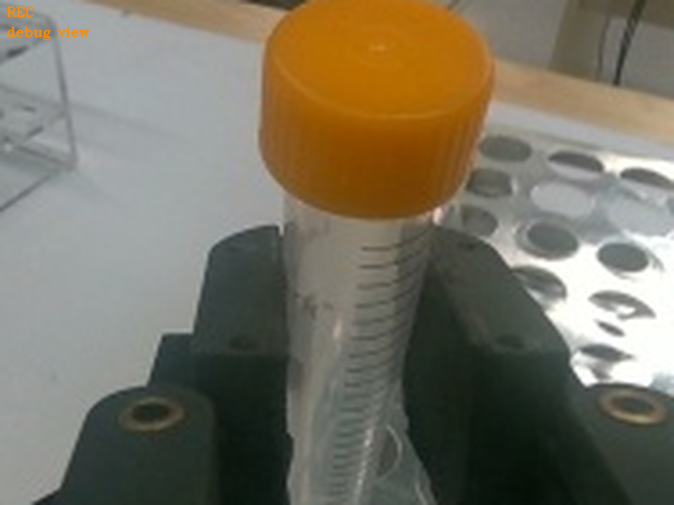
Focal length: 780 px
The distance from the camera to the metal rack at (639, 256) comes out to 8.9 in.
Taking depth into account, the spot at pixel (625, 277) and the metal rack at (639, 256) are 0.5 in apart.
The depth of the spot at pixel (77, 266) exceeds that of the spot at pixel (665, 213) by 2.9 in.
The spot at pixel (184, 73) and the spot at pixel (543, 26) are 83.8 in apart.
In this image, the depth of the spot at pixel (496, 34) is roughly 91.5 in.
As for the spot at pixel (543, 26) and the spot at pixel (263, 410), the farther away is the spot at pixel (543, 26).
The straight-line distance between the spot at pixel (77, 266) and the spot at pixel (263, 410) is 10.3 in.
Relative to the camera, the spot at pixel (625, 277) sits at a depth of 8.6 in.
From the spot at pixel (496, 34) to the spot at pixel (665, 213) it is 86.5 in.
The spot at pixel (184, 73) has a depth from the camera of 18.1 in.
